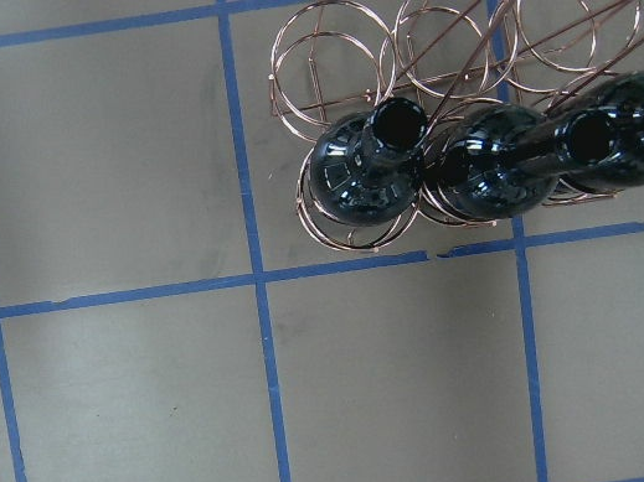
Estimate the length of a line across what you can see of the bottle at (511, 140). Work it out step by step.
Physical size ~ 6.6 cm
Endpoints: (489, 107), (548, 196)
Apparent size = sqrt((548 - 489)**2 + (196 - 107)**2) = 107 px
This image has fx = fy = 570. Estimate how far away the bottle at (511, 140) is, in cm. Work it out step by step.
Distance = focal length * physical size / apparent size = 570 * 6.6 / 107 = 35.2 cm
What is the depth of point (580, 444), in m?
0.534
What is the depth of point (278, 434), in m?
0.533
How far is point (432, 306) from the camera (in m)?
0.523
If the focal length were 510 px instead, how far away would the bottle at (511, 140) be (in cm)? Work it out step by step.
Distance = focal length * physical size / apparent size = 510 * 6.6 / 107 = 31.5 cm
